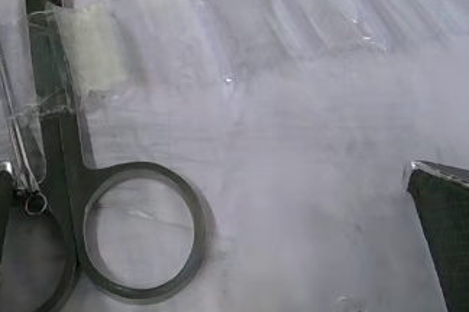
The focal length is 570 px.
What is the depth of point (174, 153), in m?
0.11
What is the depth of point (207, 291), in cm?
9.5
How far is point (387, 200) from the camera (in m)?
0.10
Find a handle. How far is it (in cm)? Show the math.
Position in the image: (93, 181)
Opposite edges: (77, 239), (206, 226)
Size in the image = sqrt((206 - 77)**2 + (239 - 226)**2) = 130 px
Physical size ~ 2.3 cm
Distance = focal length * physical size / size in the image = 570 * 2.3 / 130 = 10.1 cm
